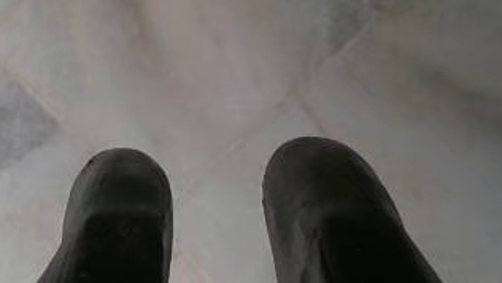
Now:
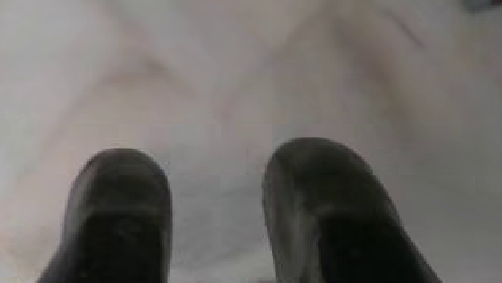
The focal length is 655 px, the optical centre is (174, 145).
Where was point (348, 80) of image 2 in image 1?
[100, 9]
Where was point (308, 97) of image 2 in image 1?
[61, 25]
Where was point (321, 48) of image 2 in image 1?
out of view
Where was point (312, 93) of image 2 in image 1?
[64, 20]
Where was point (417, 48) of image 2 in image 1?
out of view
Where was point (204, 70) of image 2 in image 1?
out of view
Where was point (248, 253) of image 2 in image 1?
out of view
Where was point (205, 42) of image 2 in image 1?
out of view
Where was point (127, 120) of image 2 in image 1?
out of view
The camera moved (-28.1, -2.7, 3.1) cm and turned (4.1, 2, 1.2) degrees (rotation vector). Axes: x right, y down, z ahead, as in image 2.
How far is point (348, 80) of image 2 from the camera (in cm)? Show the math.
Same point in image 1: (100, 9)
Lens distortion: small
Without the rotation = (100, 9) rotated by (-4.1, -2, -1.2) degrees = (75, 59)
Parallax in x = 75 - 348 = -273 px
Pixels from centre = 75 - 174 = -99 px
Depth = (focal length × move right - pixels from centre × move ahead) / parallax = (655 × (-28.1) - (-99) × 3.1) / (-273) = (-18405.5 - (-306.9)) / (-273) = -18098.6 / (-273) = 66.3 cm
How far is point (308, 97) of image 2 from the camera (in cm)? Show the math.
Same point in image 1: (61, 25)
Lens distortion: small
Without the rotation = (61, 25) rotated by (-4.1, -2, -1.2) degrees = (37, 75)
Parallax in x = 37 - 308 = -271 px
Pixels from centre = 37 - 174 = -137 px
Depth = (focal length × move right - pixels from centre × move ahead) / parallax = (655 × (-28.1) - (-137) × 3.1) / (-271) = (-18405.5 - (-424.7)) / (-271) = -17980.8 / (-271) = 66.3 cm
